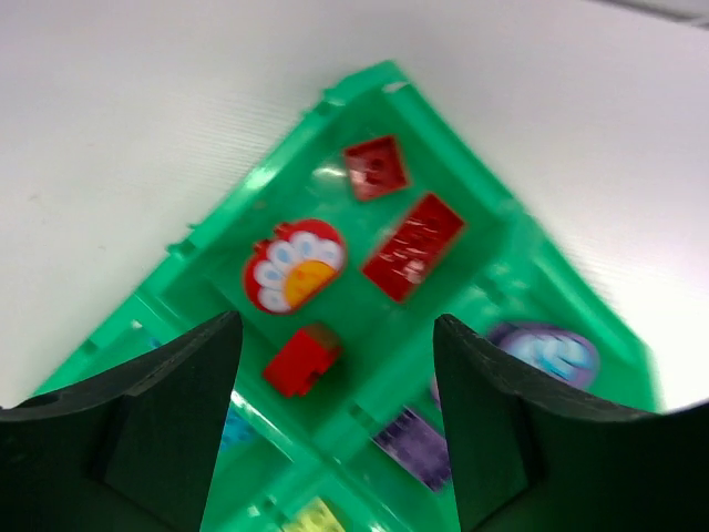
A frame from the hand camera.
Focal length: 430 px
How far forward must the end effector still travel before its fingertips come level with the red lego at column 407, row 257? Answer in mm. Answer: 86
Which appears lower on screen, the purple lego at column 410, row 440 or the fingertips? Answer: the purple lego at column 410, row 440
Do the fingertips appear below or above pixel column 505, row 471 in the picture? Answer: above
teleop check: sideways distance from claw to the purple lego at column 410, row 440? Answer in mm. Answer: right: 43
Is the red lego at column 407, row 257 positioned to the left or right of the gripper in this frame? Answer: right
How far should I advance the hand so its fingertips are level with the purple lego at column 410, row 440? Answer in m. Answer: 0.009
